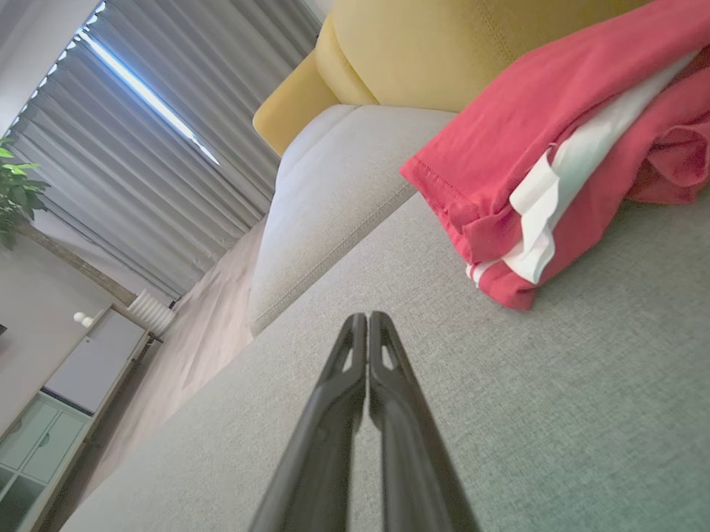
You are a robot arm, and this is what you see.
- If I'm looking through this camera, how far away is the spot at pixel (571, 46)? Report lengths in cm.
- I'd estimate 21.6 centimetres.
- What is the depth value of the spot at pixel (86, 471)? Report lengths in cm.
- The spot at pixel (86, 471) sits about 205.3 centimetres away.
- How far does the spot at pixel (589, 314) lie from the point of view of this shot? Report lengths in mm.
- The depth is 164 millimetres.
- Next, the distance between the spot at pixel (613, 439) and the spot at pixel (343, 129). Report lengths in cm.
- ~125.0 centimetres
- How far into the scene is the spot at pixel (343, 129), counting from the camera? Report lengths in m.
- It's about 1.255 metres away.
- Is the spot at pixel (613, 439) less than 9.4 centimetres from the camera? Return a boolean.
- False
